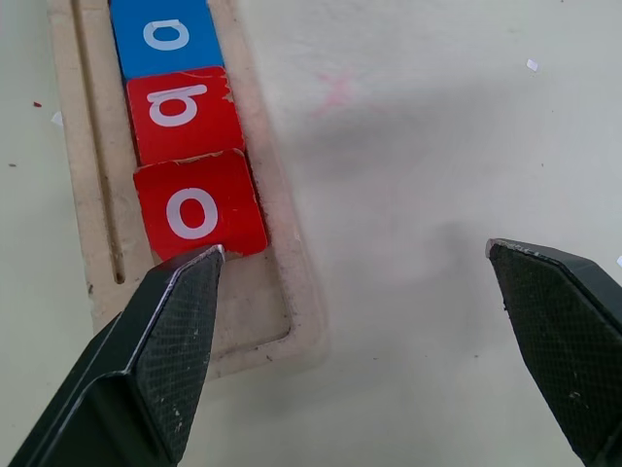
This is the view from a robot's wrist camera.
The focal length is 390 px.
Give me the depth of the surface at (421, 100). Answer in millimetres. Reply in plain English.
Somewhere near 140 mm.
Give me the depth of the surface at (67, 21). Answer in millimetres. Reply in plain English.
Somewhere near 121 mm.
Give me the depth of the surface at (314, 219). Answer in millimetres. Reply in plain English.
Somewhere near 117 mm.
Give me the depth of the surface at (127, 17). Answer in millimetres. Reply in plain English.
Somewhere near 121 mm.
Give me the depth of the surface at (118, 154). Answer in millimetres. Reply in plain English.
Somewhere near 111 mm.
Give me the depth of the surface at (151, 416). Answer in millimetres. Reply in plain English.
Somewhere near 60 mm.
distance from the surface at (67, 21) to the surface at (314, 219)? Answer in millimetres. Reply in plain English.
Looks like 102 mm.
